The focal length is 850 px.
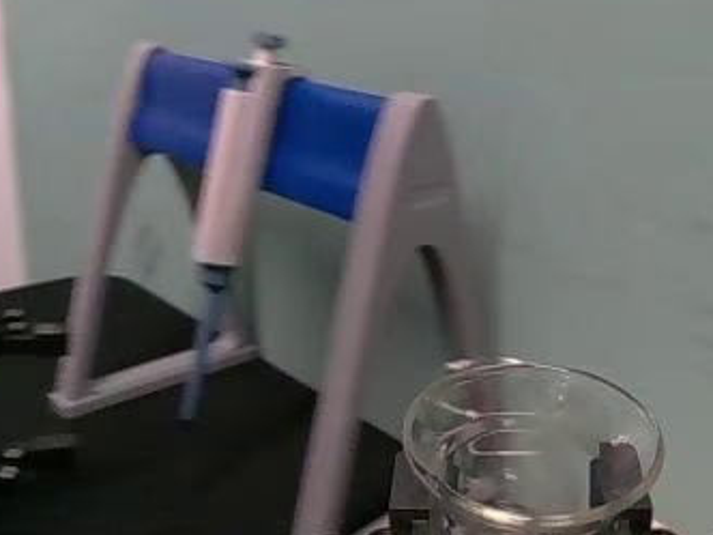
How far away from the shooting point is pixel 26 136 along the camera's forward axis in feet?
3.630

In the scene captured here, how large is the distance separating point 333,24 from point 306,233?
6.60 inches

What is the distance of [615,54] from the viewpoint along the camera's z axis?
0.426m

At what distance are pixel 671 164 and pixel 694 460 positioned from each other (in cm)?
16.1

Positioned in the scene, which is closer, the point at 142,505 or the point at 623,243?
the point at 623,243

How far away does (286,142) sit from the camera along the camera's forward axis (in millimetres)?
496

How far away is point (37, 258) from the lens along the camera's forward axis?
116.0 centimetres

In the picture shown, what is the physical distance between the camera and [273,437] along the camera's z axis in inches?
25.29

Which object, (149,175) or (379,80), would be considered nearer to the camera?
(379,80)

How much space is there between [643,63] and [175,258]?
1.838 ft

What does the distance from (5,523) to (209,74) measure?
30.0cm

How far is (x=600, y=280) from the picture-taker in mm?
466

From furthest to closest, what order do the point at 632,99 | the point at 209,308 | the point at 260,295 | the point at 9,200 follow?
the point at 9,200
the point at 260,295
the point at 209,308
the point at 632,99

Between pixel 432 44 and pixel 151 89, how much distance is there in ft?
0.686

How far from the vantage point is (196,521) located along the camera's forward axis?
0.546 meters

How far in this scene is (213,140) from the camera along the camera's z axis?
55.1cm

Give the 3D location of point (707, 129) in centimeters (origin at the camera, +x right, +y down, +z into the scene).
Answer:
(17.3, -6.8, 39.5)

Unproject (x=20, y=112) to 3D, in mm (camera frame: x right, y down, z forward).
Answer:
(-413, -194, 1104)

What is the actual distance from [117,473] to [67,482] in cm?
3.0

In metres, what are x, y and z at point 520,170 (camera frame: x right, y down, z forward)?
(0.098, -0.058, 0.494)

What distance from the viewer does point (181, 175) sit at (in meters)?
0.679

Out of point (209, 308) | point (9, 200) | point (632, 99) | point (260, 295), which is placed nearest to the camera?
point (632, 99)

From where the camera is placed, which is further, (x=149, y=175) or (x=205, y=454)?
(x=149, y=175)
